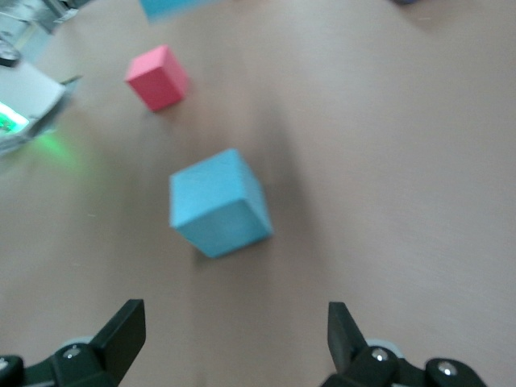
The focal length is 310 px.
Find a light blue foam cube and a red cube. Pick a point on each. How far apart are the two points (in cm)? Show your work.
Light blue foam cube: pixel (217, 202), depth ≈ 24.0 cm
Red cube: pixel (157, 78), depth ≈ 44.7 cm
Difference in the image plane ≈ 20.8 cm
Depth difference = 44.7 - 24.0 = 20.7 cm
Distance = √(difference in the image plane² + depth difference²) = √(20.8² + 20.7²) = 29.3 cm
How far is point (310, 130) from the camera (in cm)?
33.5
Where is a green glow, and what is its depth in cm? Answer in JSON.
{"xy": [60, 150], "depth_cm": 53.8}
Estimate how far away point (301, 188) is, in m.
0.296
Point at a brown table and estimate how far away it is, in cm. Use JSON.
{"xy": [386, 185], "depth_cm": 26.4}
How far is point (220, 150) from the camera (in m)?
0.374
